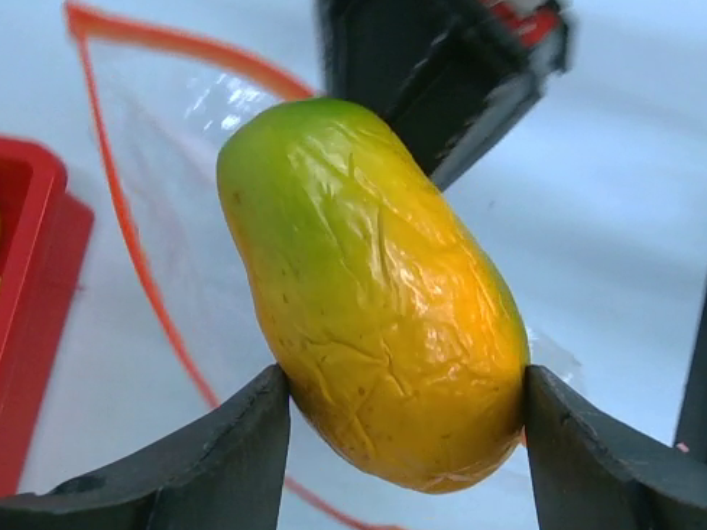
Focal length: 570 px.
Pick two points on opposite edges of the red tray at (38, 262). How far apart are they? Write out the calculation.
Physical size ~ 21.1 cm
Edge pixels: (21, 142), (21, 474)
Apparent size = 474 - 142 = 332 px
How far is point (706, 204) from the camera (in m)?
0.408
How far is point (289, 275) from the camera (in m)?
0.128
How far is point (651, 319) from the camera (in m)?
0.393
